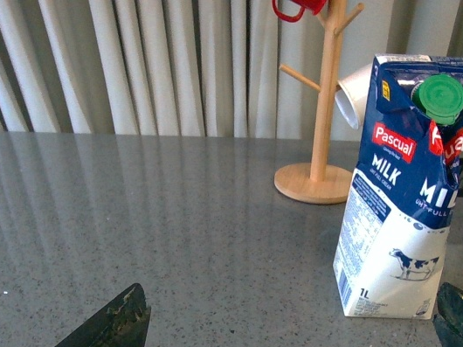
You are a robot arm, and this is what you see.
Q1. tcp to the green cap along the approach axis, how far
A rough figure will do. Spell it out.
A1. fifteen centimetres

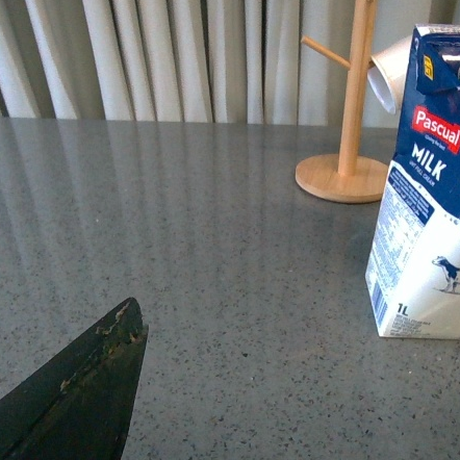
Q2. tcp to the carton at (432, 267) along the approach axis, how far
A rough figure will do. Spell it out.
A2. twelve centimetres

